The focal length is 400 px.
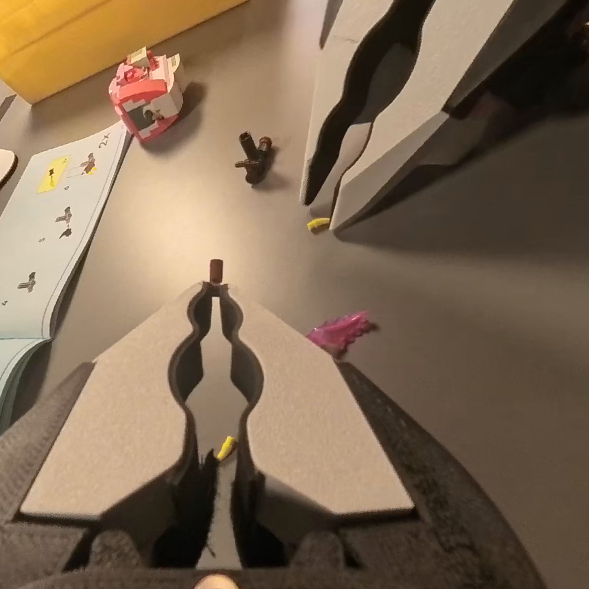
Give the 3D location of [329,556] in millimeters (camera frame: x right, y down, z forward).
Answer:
(5, 38, 57)

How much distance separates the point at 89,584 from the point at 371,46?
198mm

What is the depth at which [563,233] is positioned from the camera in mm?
173

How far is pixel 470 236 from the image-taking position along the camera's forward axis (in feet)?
0.60

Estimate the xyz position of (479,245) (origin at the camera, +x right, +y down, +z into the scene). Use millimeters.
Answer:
(71, -18, 180)

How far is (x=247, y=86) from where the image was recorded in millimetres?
295

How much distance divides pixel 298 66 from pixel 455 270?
0.19 meters

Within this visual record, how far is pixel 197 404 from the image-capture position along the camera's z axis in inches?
6.84

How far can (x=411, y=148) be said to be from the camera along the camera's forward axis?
167 millimetres

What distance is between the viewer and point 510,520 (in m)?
0.13

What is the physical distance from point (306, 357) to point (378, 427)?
0.02 metres

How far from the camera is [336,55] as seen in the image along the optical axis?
0.18 m

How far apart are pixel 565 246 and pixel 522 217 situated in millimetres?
19

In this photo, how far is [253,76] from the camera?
0.983ft

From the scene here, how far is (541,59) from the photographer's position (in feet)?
0.57

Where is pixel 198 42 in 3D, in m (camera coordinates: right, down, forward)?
(-0.087, -0.215, 0.355)
